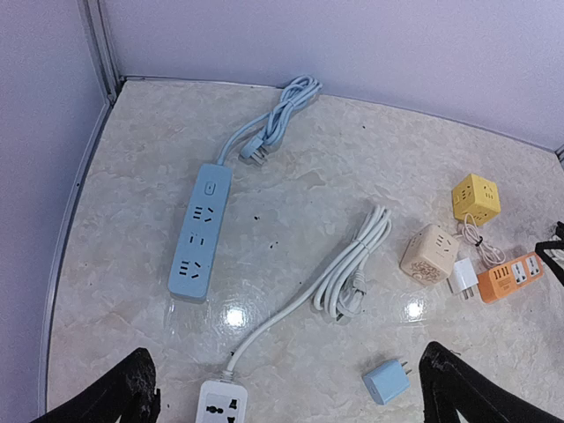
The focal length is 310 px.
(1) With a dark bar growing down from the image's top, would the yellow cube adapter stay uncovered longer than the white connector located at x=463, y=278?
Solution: No
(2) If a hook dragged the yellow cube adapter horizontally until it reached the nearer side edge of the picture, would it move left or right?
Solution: Right
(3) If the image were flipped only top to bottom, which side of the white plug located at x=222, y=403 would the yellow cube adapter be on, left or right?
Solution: Right
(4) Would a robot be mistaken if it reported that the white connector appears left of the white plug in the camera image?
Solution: Yes
